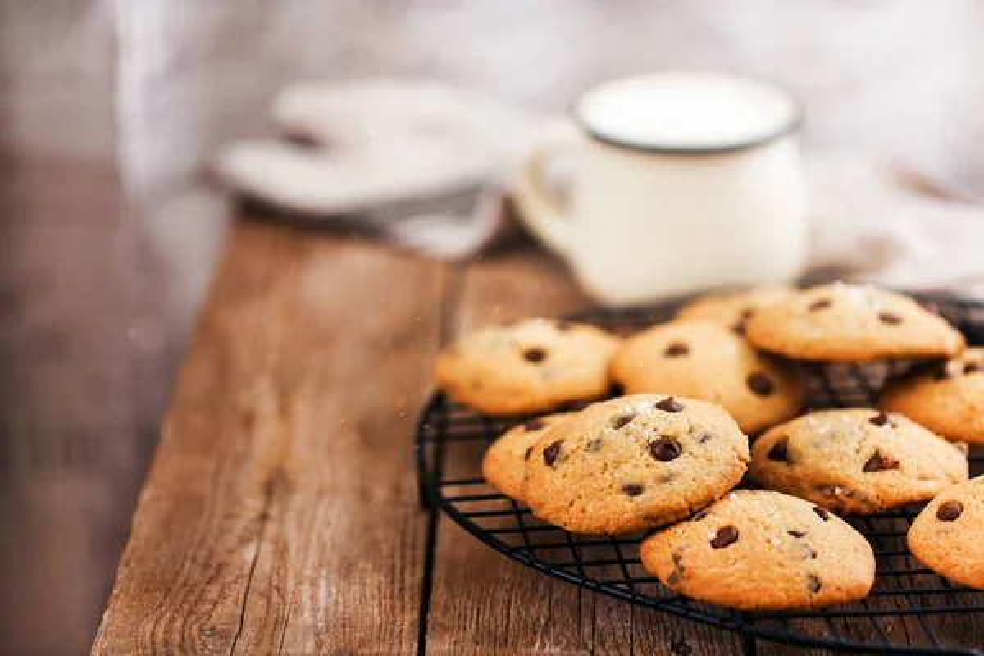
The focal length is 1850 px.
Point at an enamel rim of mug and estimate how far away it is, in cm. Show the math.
Pixel: (701, 148)
Endpoints: (573, 118), (804, 118)
Apparent size = 804 − 573 = 231 px
Physical size ≈ 8.5 cm
Depth = focal length × physical size / apparent size = 1850 × 8.5 / 231 = 68.1 cm
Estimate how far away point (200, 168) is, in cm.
91.1
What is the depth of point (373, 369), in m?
0.700
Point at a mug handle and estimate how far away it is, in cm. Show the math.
Pixel: (542, 192)
Endpoints: (543, 241), (550, 123)
Apparent size = √((550 − 543)² + (241 − 123)²) = 118 px
Physical size ≈ 4.8 cm
Depth = focal length × physical size / apparent size = 1850 × 4.8 / 118 = 75.3 cm
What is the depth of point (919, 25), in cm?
83.2
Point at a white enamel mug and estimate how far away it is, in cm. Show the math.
Pixel: (673, 187)
Endpoints: (515, 200), (801, 174)
Apparent size = √((801 − 515)² + (200 − 174)²) = 287 px
Physical size ≈ 10.6 cm
Depth = focal length × physical size / apparent size = 1850 × 10.6 / 287 = 68.3 cm
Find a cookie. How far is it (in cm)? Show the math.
Pixel: (763, 555)
Endpoints: (640, 548), (873, 560)
Apparent size = √((873 − 640)² + (560 − 548)²) = 233 px
Physical size ≈ 6.5 cm
Depth = focal length × physical size / apparent size = 1850 × 6.5 / 233 = 51.6 cm
